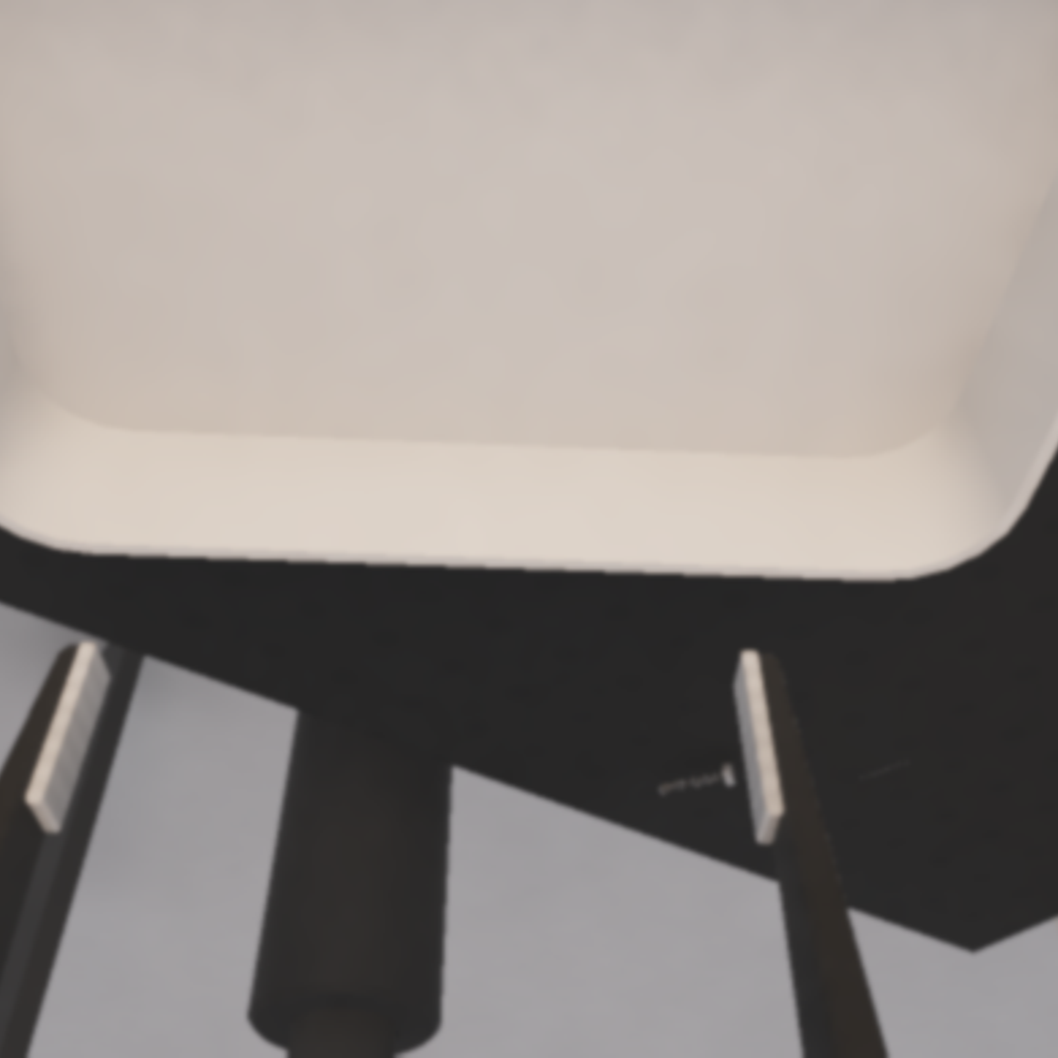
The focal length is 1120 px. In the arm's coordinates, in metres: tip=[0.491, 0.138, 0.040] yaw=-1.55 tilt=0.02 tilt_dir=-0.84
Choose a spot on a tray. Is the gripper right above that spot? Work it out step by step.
Tray: at (516, 123)
Going straight down, the gripper lands at: (461, 102)
Offset right in the picture ≈ 0.011 m
Offset up in the picture ≈ -0.004 m
Picture right, in the arm's axes = (cos(yaw), sin(yaw)) = (cos(-1.55), sin(-1.55)) = (0.021, -1.000)
Picture up, in the arm's axes = (-sin(yaw), cos(yaw)) = (1.000, 0.021)
Move = offset right × picture right + offset up × picture up = 0.011 × (0.021, -1.000) + (-0.004) × (1.000, 0.021) = (-0.004, -0.011) m
Target = tip + move = (0.491, 0.138) + (-0.004, -0.011) = (0.487, 0.127) m
Distance to move = √((-0.004)² + (-0.011)²) = 0.012 m
Lined up (within 0.02 m)? 0.012 < 0.02, so yes
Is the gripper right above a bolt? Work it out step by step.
Bolt: at (701, 779)
Going straight down, the gripper lands at: (461, 102)
Offset right in the picture ≈ 0.077 m
Offset up in the picture ≈ -0.262 m
Picture right, in the arm's axes = (cos(yaw), sin(yaw)) = (cos(-1.55), sin(-1.55)) = (0.021, -1.000)
Picture up, in the arm's axes = (-sin(yaw), cos(yaw)) = (1.000, 0.021)
Move = offset right × picture right + offset up × picture up = 0.077 × (0.021, -1.000) + (-0.262) × (1.000, 0.021) = (-0.260, -0.083) m
Target = tip + move = (0.491, 0.138) + (-0.260, -0.083) = (0.231, 0.055) m
Distance to move = √((-0.260)² + (-0.083)²) = 0.273 m
Lined up (within 0.02 m)? 0.273 ≥ 0.02, so no
